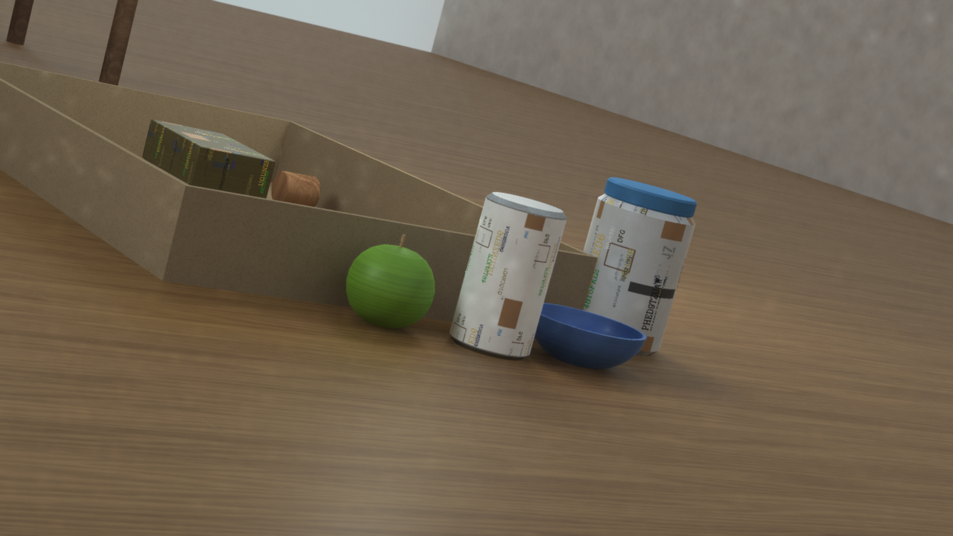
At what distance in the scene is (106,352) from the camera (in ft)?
3.753

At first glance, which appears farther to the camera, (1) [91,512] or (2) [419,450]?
(2) [419,450]

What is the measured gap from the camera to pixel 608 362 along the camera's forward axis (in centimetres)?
150.1

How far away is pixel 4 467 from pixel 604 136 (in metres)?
3.857

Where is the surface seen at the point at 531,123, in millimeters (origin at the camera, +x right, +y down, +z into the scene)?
(130, -341, 4402)

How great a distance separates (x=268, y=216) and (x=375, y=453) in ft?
1.332

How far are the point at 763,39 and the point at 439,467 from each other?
4651 mm

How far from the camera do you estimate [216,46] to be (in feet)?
13.634

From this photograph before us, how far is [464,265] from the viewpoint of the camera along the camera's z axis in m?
1.551

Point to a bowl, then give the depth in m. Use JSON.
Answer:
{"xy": [584, 342], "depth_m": 1.483}

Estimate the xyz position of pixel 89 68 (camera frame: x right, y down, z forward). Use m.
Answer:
(-0.602, -0.311, 2.894)

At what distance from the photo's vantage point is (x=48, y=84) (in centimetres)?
194.0

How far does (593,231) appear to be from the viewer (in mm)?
1638

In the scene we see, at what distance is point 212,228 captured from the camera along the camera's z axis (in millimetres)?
1418

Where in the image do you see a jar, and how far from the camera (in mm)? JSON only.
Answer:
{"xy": [638, 255], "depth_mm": 1610}

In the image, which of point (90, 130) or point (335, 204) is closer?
point (90, 130)

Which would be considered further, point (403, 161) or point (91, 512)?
point (403, 161)

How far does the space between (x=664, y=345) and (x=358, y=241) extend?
0.375m

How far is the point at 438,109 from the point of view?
4.061 m
